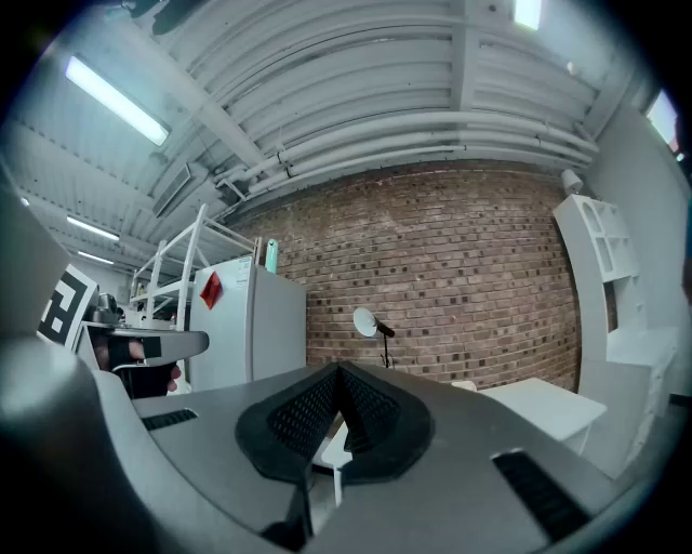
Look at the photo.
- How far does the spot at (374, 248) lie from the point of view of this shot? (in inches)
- Roughly 44in.
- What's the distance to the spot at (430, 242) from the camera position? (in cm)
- Roughly 102cm.
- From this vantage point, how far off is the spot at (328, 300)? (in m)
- It's 1.14m away.
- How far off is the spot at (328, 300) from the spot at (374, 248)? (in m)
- Around 0.49m.
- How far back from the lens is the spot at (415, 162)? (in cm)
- It's roughly 119cm from the lens.
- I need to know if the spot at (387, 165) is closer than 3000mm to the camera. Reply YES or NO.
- YES.
